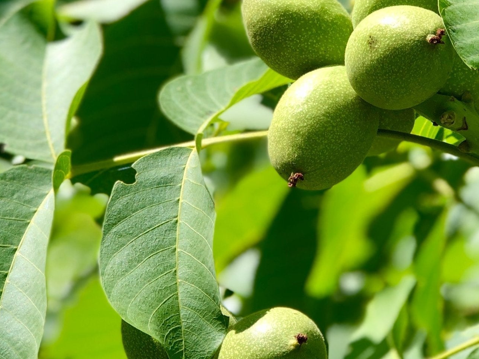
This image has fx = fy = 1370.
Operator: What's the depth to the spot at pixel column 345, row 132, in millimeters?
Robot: Roughly 487mm from the viewpoint.
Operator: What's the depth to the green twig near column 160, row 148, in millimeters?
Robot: Roughly 573mm from the viewpoint.
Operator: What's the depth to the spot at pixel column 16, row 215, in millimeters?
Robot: Roughly 533mm from the viewpoint.
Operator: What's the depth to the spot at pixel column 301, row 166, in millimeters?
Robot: Roughly 490mm from the viewpoint.
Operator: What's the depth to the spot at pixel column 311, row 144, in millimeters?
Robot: Roughly 484mm from the viewpoint.
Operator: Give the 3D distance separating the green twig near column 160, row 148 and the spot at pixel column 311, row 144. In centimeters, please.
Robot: Somewhere around 10.7cm.
